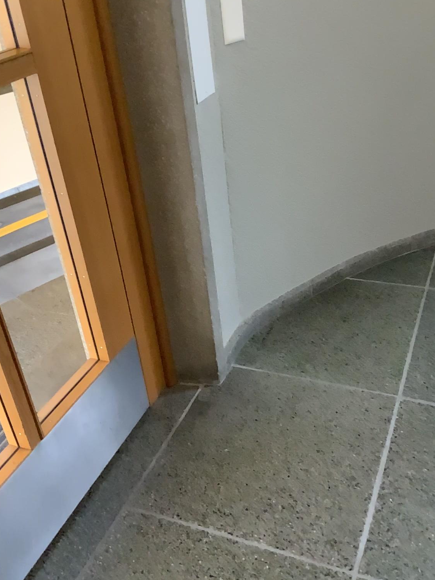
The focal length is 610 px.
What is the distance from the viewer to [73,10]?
59.7 inches

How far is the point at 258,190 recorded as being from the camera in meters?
2.27

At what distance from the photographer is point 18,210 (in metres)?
2.63

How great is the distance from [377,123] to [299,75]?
49 centimetres

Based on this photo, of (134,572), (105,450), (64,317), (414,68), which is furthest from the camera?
(64,317)

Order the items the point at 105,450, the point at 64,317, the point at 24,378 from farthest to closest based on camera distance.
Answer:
the point at 64,317 → the point at 24,378 → the point at 105,450

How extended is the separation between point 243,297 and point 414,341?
0.68 m

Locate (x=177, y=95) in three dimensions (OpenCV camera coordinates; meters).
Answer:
(-0.11, -0.55, 1.74)

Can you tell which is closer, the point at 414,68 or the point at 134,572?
the point at 134,572

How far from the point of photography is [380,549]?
5.24 feet

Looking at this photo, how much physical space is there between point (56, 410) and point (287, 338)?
104 cm

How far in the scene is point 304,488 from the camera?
1791 millimetres

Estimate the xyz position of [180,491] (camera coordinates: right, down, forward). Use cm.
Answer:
(-11, 60, 183)

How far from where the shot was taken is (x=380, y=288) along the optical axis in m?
2.67

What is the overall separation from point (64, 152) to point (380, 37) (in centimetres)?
142

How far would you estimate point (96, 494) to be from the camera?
186 centimetres

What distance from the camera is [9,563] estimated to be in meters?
1.58

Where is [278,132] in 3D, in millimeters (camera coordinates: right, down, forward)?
(224, -576, 2235)

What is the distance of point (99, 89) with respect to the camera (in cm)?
166

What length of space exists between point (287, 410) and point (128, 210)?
852mm

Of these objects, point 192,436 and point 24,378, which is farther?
point 24,378

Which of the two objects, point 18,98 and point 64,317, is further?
point 64,317

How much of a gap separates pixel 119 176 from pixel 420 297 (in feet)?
4.71
